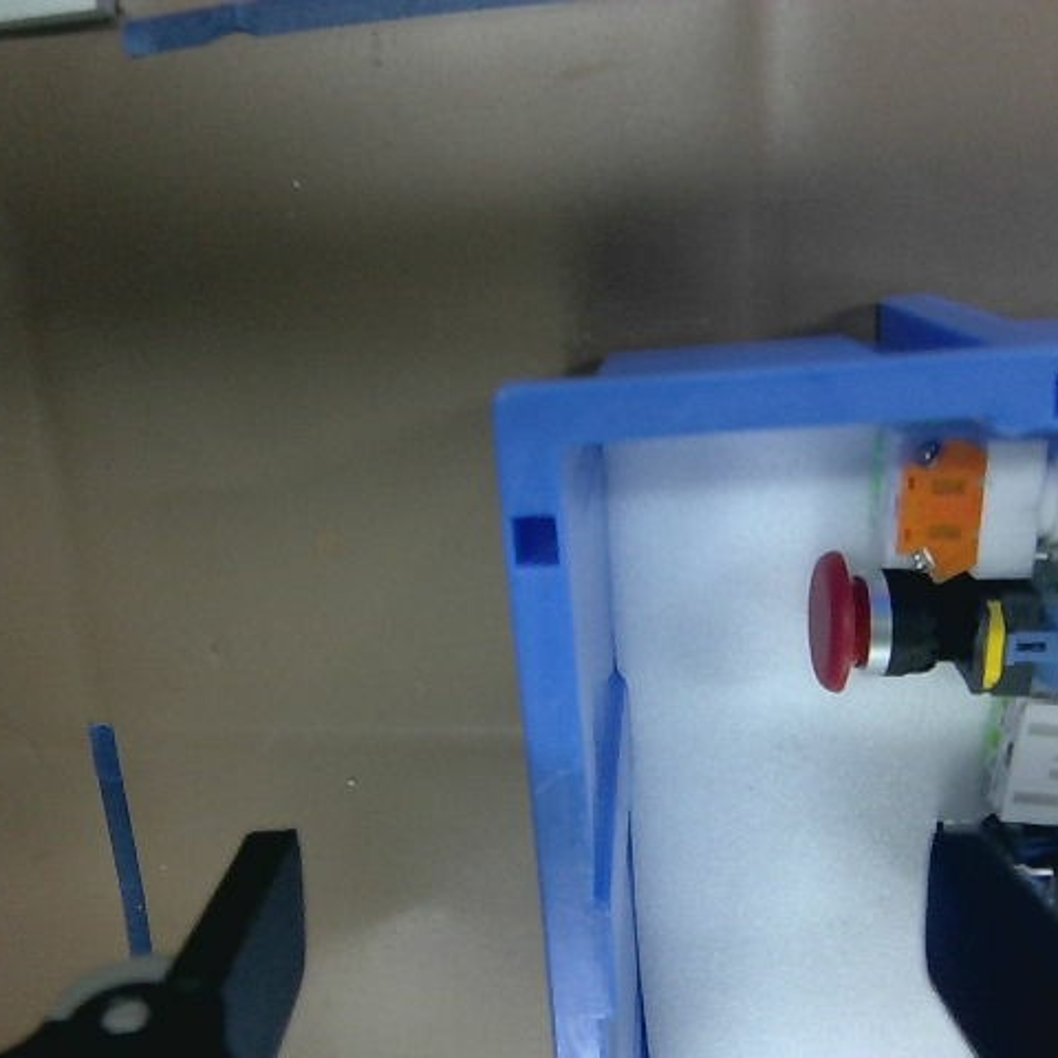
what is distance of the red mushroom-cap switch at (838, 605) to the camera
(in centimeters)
24.8 centimeters

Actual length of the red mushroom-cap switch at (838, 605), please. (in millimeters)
34 millimeters

